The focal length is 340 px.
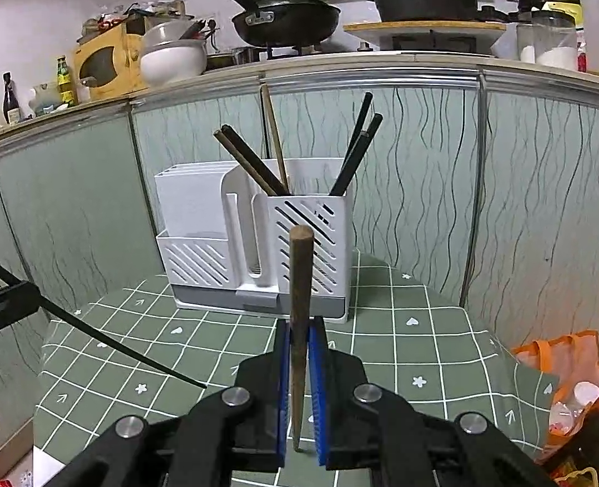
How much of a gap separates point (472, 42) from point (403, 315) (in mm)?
759

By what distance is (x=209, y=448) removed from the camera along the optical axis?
0.060 meters

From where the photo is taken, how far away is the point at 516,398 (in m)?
0.270

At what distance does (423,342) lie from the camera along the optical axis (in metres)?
0.360

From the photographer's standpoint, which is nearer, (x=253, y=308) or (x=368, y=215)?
(x=253, y=308)

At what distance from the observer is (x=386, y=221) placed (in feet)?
2.295

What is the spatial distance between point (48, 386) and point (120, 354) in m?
0.111

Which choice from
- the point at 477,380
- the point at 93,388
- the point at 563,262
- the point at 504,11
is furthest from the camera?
the point at 504,11

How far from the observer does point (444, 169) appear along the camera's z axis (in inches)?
23.51

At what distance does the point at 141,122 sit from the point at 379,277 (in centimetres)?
78.2

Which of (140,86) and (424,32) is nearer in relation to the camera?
(424,32)

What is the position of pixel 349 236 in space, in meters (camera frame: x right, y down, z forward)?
(0.054, -0.008, 0.370)

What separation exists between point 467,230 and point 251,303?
46.0 centimetres

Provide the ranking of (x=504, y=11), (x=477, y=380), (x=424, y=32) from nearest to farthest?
(x=477, y=380)
(x=424, y=32)
(x=504, y=11)

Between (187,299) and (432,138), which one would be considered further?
(432,138)

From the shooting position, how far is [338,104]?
2.067ft

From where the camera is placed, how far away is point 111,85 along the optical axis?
103.5cm

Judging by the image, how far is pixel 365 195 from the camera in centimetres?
69.3

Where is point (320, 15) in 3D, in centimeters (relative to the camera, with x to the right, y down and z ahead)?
(5.9, -63.3, 79.4)

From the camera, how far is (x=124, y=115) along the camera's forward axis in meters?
0.847

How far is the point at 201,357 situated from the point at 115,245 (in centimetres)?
69.1

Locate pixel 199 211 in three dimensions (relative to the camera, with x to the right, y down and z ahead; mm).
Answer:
(-122, -39, 402)

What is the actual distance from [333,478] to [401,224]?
1.782 ft
